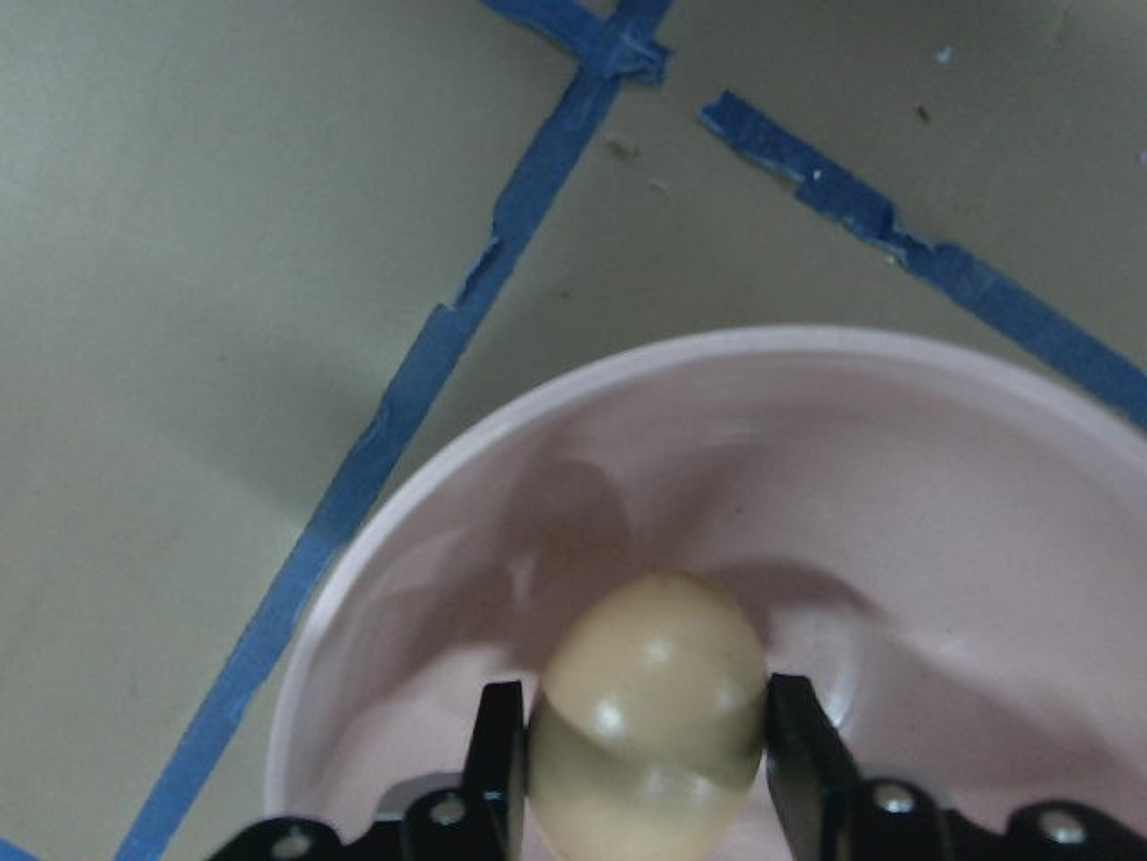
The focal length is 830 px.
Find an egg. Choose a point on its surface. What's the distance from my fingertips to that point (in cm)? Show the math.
Where the fingertips would meet: pixel (642, 732), depth ≈ 16.0 cm
Egg: pixel (649, 711), depth ≈ 14.6 cm
Ahead = object depth − fingertip depth = 14.6 − 16.0 = -1.4 cm
Right of the fingertips ≈ 0.0 cm
Down from the fingertips ≈ -0.9 cm
Distance = √(ahead² + right² + down²) = √((-1.4)² + 0.0² + (-0.9)²) = 1.7 cm
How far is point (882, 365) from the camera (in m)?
0.142
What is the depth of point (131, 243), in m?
0.178
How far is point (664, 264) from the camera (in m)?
0.174
